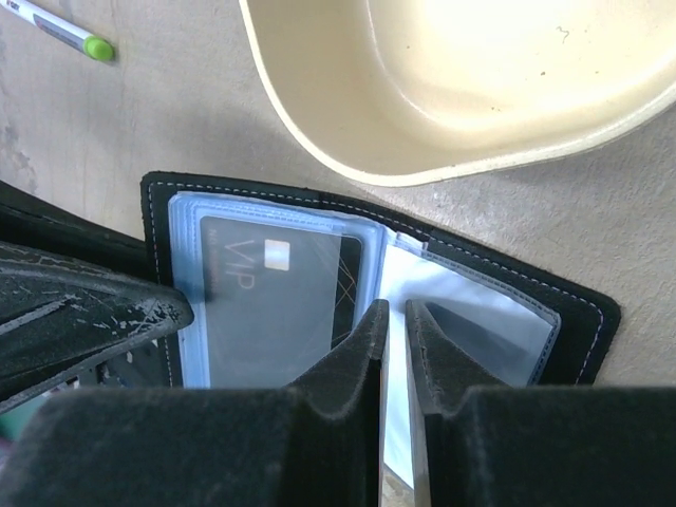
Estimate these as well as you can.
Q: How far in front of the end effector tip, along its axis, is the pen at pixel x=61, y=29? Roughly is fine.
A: Close to 15 centimeters.
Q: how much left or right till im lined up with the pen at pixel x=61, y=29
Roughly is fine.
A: 17 centimeters left, more or less.
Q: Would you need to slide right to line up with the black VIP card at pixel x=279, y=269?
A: no
